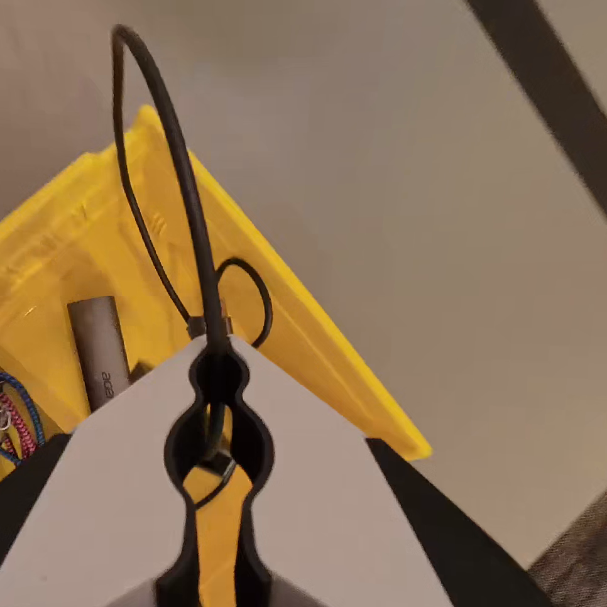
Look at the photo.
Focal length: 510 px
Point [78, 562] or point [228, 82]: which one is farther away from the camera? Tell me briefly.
Farther: point [228, 82]
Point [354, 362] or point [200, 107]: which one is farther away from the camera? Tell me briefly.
Farther: point [200, 107]
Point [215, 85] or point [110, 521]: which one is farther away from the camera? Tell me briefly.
Farther: point [215, 85]
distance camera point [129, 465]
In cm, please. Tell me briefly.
Point [129, 465] sits about 8.0 centimeters away.
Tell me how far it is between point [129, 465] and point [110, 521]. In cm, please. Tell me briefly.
Approximately 1.2 centimeters.
